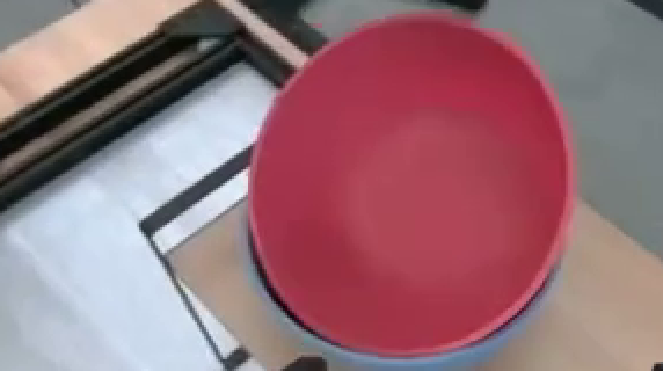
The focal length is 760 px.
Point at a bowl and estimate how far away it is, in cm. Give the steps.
Position in the image: (411, 163)
Endpoints: (411, 15), (411, 355)
Apparent size = 355 - 15 = 340 px
Real size ≈ 14.9 cm
Distance from the camera = focal length × real size / apparent size = 760 × 14.9 / 340 = 33.3 cm
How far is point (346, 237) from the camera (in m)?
0.356
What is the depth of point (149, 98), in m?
0.659
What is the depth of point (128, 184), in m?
0.627
